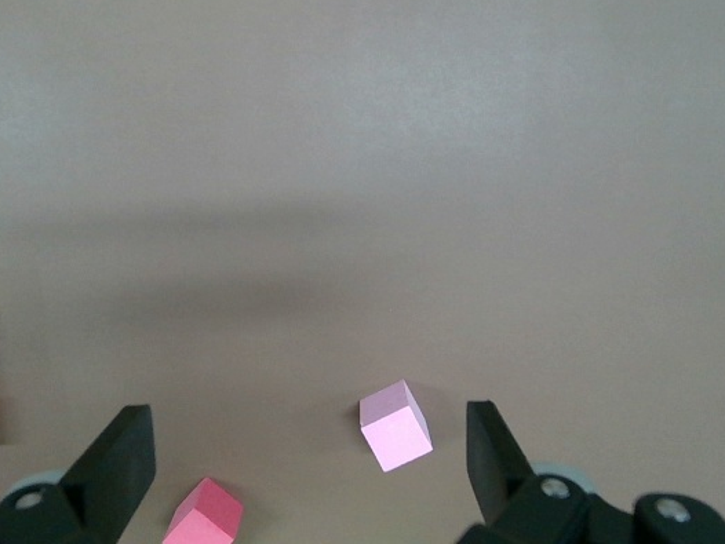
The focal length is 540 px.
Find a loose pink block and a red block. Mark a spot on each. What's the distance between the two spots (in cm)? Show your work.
Loose pink block: at (394, 426), depth ≈ 57.7 cm
Red block: at (206, 515), depth ≈ 59.7 cm
Difference across the image ≈ 23.8 cm
Depth difference = 59.7 − 57.7 = 2.0 cm
Straight-line distance = √(difference across the image² + depth difference²) = √(23.8² + 2.0²) = 23.9 cm
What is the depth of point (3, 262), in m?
0.616
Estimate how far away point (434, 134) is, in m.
0.594
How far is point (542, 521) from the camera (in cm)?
9.6
